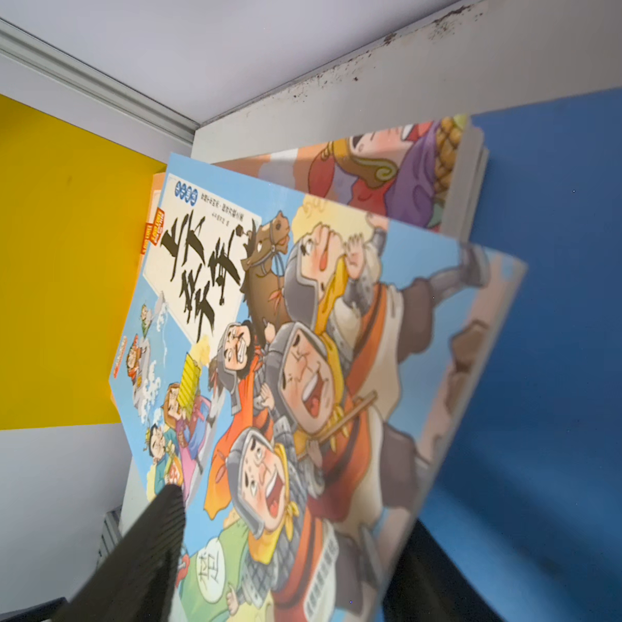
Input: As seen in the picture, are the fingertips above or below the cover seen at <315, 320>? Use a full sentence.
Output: In the picture, the fingertips are below the cover seen at <315, 320>.
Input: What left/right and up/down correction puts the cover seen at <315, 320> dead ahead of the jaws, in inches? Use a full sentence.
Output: In the wrist camera view, aligning the jaws with the cover seen at <315, 320> takes a move of 0.4 in to the right and 1.6 in up.
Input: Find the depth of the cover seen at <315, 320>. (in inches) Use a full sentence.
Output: Looking through the camera, the cover seen at <315, 320> is about 3.8 in away.
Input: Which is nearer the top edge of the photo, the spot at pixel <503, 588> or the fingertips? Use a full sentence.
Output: The fingertips are closer to the top edge than the spot at pixel <503, 588>.
